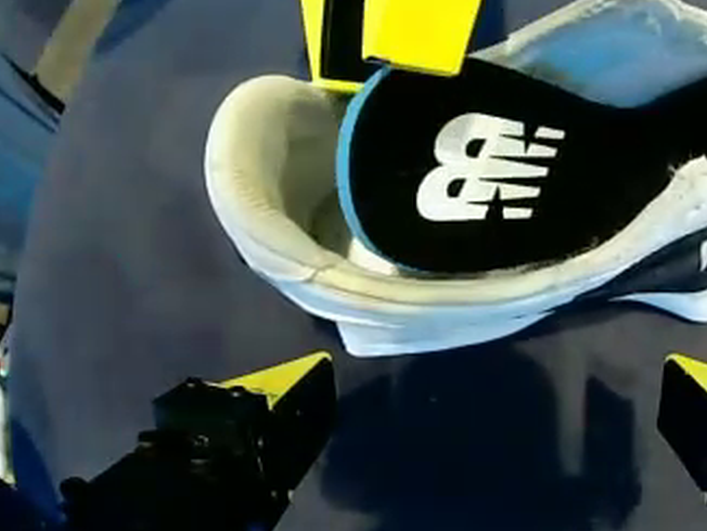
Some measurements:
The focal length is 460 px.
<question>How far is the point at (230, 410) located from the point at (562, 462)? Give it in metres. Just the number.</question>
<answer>0.152</answer>
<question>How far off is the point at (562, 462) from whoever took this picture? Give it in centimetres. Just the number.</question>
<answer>16.9</answer>
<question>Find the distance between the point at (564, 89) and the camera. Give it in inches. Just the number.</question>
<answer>4.8</answer>
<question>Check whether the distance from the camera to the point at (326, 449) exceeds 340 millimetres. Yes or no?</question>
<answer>No</answer>
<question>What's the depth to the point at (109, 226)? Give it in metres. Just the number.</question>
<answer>0.261</answer>
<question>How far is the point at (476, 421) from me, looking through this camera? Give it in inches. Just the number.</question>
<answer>7.2</answer>
